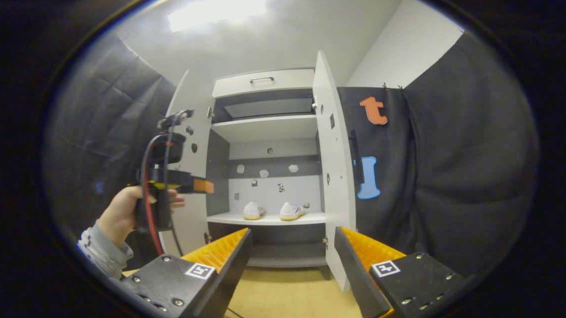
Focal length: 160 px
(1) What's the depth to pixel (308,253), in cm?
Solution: 53.8
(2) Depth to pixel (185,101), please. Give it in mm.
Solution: 466
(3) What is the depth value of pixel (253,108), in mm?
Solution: 851
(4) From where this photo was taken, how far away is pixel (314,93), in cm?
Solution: 63.3
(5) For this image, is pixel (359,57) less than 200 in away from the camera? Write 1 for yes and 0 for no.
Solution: 1
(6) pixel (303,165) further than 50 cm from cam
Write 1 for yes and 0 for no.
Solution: 1
